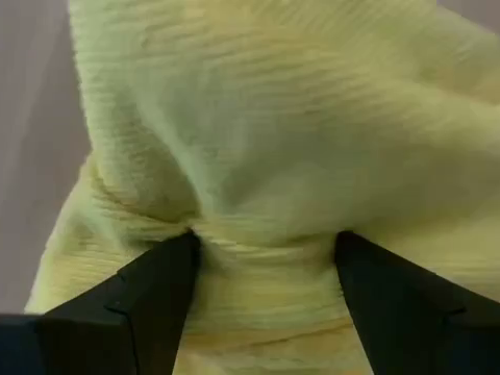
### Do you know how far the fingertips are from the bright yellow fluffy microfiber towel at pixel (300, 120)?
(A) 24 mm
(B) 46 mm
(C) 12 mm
B

